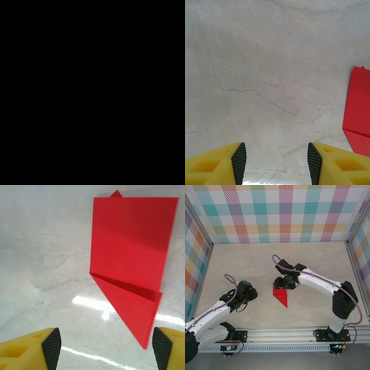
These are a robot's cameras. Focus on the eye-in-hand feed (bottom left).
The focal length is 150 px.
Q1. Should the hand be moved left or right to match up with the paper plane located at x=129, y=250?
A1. right

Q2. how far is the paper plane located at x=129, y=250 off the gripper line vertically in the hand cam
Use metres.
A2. up: 0.020 m

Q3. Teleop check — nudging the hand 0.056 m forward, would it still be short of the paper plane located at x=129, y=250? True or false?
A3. true

